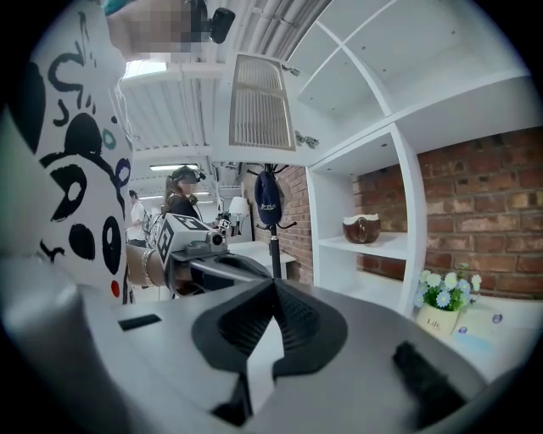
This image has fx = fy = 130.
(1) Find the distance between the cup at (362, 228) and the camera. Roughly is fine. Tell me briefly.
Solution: The cup at (362, 228) sits about 259 millimeters away.
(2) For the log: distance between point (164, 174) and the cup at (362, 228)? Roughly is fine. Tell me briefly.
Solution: I'd say 4484 millimeters.
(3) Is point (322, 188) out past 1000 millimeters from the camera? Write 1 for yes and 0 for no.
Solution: 0
